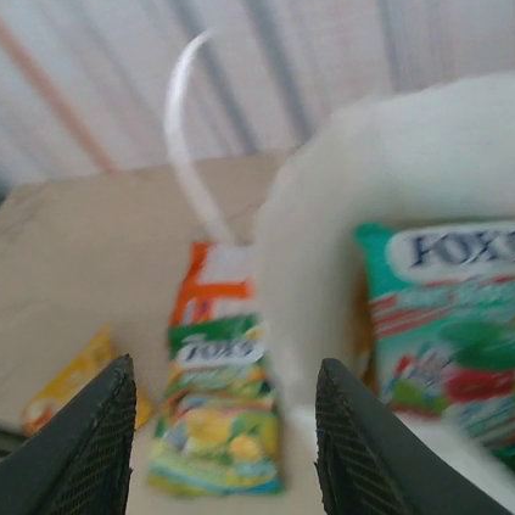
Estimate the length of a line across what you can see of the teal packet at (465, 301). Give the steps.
Real size ≈ 12.9 cm
Edge pixels: (459, 225), (477, 438)
Size in pixels = √((477 − 459)² + (438 − 225)²) = 214 px
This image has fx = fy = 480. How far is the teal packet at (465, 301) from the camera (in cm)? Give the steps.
Distance = focal length × real size / size in pixels = 480 × 12.9 / 214 = 28.9 cm
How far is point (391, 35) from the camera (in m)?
0.507
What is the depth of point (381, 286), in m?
0.297
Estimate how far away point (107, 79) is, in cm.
65.8
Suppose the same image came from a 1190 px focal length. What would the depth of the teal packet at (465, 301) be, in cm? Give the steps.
Distance = focal length × real size / size in pixels = 1190 × 12.9 / 214 = 71.7 cm
